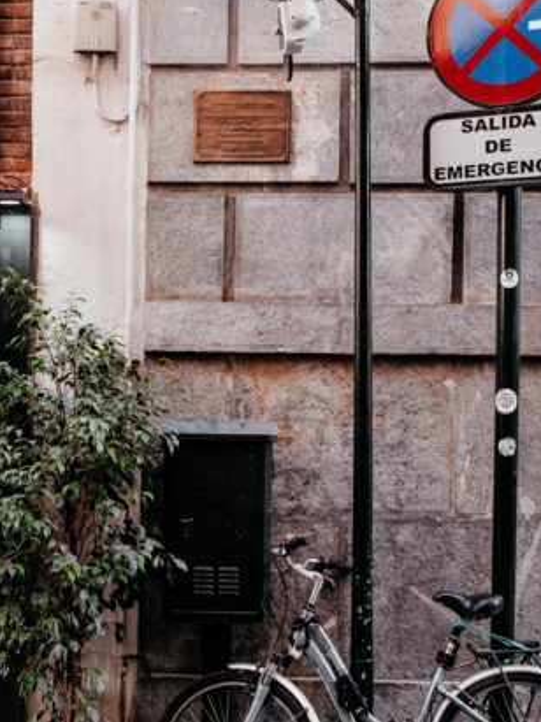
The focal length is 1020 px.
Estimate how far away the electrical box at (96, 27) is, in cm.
464.5
